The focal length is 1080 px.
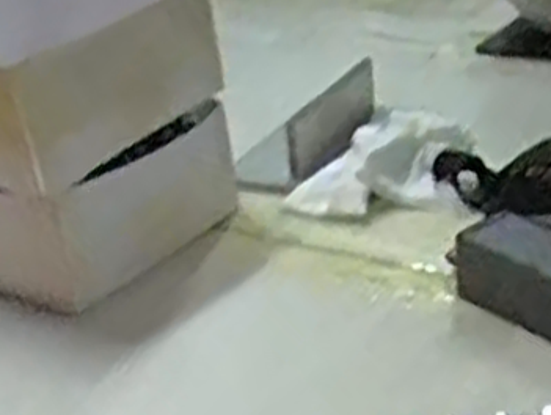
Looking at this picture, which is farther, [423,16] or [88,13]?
[423,16]

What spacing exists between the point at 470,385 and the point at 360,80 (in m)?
0.384

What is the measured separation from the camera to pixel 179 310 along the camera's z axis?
74.3cm

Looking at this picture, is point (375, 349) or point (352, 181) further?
point (352, 181)

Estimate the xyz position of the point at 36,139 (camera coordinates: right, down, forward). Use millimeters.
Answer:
(-151, -43, 696)

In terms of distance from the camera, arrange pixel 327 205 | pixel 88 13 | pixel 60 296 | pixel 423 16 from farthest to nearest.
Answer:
pixel 423 16 → pixel 88 13 → pixel 327 205 → pixel 60 296

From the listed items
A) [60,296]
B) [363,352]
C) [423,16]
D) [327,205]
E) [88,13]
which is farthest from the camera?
[423,16]

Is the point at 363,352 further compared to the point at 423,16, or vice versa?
the point at 423,16

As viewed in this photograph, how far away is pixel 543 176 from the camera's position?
2.892ft

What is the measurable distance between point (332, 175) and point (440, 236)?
0.118m

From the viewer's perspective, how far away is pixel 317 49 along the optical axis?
1334 mm

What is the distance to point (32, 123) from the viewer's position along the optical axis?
0.693 metres

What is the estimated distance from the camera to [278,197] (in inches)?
35.04

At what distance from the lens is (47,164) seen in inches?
27.82

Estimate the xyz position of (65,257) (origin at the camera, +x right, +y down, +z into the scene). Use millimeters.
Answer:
(-142, 34, 737)

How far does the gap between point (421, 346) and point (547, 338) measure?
8.0 centimetres

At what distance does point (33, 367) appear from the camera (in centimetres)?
68.9

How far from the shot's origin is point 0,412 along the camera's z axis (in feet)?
2.106

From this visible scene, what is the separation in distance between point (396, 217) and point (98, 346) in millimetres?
265

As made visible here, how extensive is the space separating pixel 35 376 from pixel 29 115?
0.163 metres

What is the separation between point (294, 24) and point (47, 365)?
2.650 ft

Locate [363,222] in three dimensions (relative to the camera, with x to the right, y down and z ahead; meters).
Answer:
(0.069, 0.012, 0.845)

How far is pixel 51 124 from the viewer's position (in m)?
0.703
